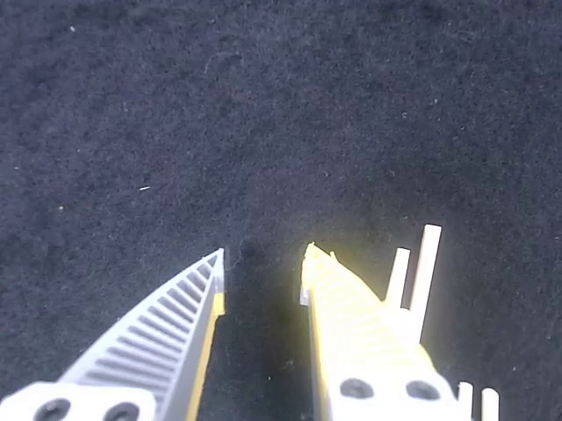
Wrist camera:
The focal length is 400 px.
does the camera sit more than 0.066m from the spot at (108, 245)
Yes.
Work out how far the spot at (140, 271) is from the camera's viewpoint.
Approx. 0.132m.
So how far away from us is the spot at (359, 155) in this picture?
Approx. 0.142m.
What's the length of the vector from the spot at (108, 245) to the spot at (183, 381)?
Approx. 0.064m.
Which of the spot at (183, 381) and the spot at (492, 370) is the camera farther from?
The spot at (492, 370).
